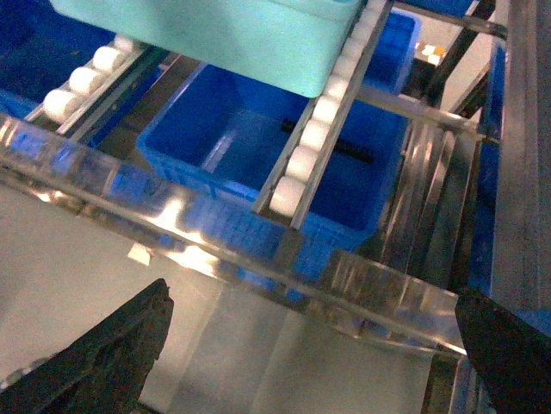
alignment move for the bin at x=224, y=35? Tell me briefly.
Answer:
Move 67 mm left and 53 mm up.
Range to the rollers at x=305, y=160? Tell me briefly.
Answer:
It's roughly 304 mm from the lens.
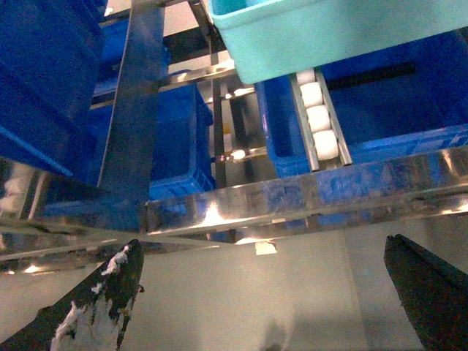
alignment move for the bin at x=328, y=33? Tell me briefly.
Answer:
Move 82 mm right and 49 mm up.
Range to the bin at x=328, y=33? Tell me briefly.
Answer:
It's roughly 290 mm from the lens.
